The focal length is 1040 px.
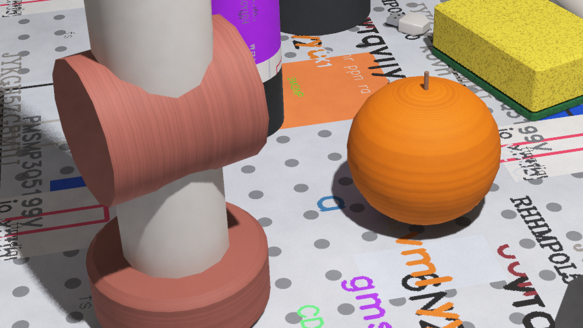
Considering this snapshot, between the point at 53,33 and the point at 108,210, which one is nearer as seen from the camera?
the point at 108,210

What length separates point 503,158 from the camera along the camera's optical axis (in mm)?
626

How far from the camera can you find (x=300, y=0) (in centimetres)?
75.1

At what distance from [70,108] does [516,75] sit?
12.26 inches

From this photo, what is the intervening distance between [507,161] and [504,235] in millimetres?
72

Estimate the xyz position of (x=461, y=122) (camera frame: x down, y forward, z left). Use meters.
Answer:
(-0.021, 0.532, -0.087)

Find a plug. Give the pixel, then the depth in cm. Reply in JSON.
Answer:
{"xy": [409, 23], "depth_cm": 75.5}

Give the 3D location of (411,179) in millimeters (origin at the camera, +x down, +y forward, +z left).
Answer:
(8, 531, -61)

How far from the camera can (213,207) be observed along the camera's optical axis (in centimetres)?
48.2

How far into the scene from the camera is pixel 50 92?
710 millimetres

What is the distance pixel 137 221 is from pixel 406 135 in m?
0.145

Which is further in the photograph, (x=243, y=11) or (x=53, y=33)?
(x=53, y=33)

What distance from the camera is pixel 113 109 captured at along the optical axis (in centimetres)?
42.6

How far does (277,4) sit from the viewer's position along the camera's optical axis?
2.034ft

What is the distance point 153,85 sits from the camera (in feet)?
1.416

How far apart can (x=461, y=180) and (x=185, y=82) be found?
6.63 inches

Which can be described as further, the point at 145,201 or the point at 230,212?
the point at 230,212

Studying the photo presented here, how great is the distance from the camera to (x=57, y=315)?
1.721ft
